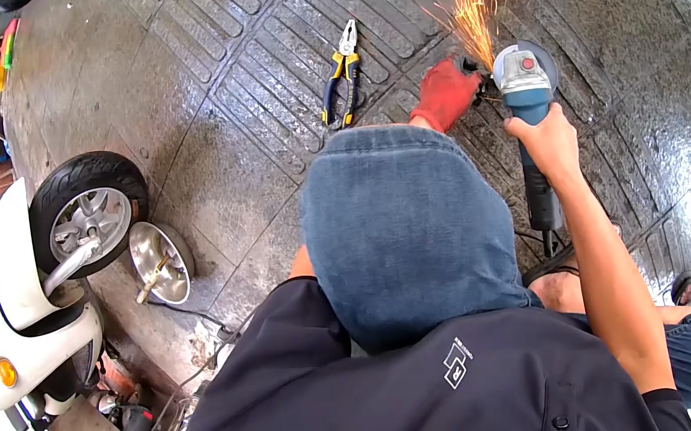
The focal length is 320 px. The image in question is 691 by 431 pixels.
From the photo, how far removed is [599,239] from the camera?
25.8 cm

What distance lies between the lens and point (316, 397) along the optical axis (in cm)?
15.0

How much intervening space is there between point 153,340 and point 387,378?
124.3 cm

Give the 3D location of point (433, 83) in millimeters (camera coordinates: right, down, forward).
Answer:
(111, -178, 383)

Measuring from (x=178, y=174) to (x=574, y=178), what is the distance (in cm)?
80.8

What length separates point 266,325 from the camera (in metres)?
0.232

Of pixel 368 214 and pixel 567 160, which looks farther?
pixel 567 160

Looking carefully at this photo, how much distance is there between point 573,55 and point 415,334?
54.0cm

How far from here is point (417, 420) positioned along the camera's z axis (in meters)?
0.150

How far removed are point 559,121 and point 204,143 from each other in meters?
0.687

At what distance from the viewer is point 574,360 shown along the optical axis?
0.646 feet

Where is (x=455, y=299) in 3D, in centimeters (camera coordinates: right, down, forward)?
(6.7, 5.2, 18.2)

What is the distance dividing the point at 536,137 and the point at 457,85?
0.402 feet

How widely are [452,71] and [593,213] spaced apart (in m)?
0.255

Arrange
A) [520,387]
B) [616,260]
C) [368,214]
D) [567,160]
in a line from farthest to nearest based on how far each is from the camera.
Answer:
[567,160] > [616,260] > [520,387] > [368,214]

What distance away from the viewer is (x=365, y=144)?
0.170 m

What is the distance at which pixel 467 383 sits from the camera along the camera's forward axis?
179 mm

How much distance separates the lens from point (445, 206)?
5.82 inches

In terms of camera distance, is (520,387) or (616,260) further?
(616,260)

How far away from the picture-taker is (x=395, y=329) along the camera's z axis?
207 mm

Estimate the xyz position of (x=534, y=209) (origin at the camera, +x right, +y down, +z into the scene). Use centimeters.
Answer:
(26.3, -1.1, 38.4)

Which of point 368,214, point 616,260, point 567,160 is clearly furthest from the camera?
point 567,160
